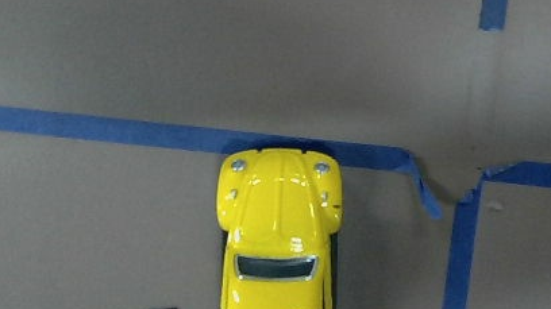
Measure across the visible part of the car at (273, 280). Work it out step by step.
True size ≈ 4.3 cm
Endpoints: (223, 280), (335, 280)
Size in the image = 335 − 223 = 112 px
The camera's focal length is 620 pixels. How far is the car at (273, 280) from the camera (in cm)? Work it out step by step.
Depth = focal length × true size / size in the image = 620 × 4.3 / 112 = 23.8 cm
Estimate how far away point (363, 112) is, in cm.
25.3
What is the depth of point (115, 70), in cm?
24.9
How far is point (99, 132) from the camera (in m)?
0.252
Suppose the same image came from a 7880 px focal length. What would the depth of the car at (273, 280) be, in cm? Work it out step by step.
Depth = focal length × true size / size in the image = 7880 × 4.3 / 112 = 302.5 cm
